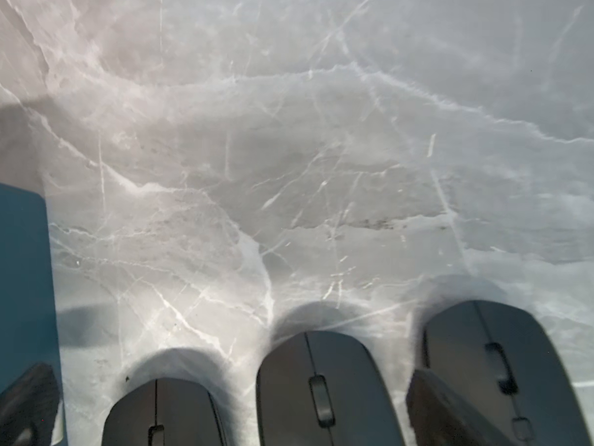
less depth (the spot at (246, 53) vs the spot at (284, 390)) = The spot at (284, 390).
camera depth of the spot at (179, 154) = 0.168 m.
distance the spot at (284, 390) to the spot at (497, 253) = 0.119 m.
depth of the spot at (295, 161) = 0.173 m.
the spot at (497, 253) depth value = 0.179 m.
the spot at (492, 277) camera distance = 0.178 m.
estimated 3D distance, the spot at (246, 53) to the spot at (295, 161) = 0.063 m.
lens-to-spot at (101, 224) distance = 0.162 m.
